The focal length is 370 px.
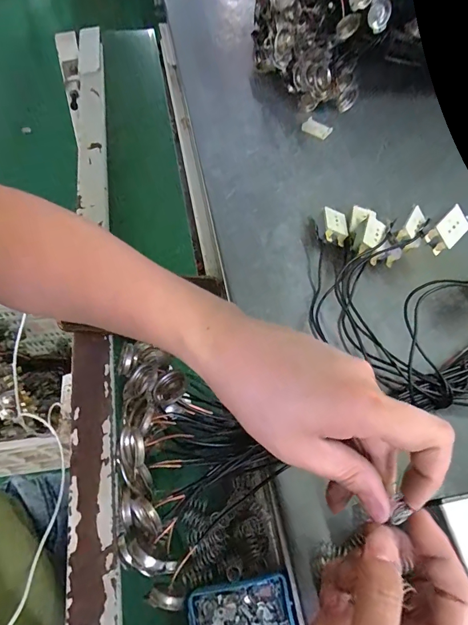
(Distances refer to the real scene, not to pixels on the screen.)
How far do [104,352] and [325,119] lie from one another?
460mm

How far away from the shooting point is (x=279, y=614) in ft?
0.856

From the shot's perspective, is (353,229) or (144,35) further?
(144,35)

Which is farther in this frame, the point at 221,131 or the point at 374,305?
the point at 221,131

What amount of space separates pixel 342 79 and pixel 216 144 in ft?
0.596

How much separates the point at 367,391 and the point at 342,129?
479 mm

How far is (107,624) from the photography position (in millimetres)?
267

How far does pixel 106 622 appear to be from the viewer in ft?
0.877

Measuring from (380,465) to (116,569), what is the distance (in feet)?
0.723

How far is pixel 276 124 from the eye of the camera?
536 millimetres

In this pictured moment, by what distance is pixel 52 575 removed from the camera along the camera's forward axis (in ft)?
1.012

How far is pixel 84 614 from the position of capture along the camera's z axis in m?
0.269

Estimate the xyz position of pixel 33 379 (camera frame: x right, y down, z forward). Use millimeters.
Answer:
(-419, 139, 773)

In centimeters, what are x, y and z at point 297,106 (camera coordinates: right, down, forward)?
(9.7, -31.3, 56.3)

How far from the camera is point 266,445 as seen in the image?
199 mm

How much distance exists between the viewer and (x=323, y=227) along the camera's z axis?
403 millimetres

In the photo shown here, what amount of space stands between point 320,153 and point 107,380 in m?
0.407

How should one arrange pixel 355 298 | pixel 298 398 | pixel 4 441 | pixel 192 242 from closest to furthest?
pixel 298 398 → pixel 355 298 → pixel 192 242 → pixel 4 441

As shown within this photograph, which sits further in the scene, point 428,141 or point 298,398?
point 428,141

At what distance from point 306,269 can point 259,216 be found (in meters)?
0.088

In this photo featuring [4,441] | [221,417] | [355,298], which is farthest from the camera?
[4,441]

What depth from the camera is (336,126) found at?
1.774 ft

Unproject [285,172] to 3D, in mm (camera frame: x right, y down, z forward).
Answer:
(66, -180, 476)
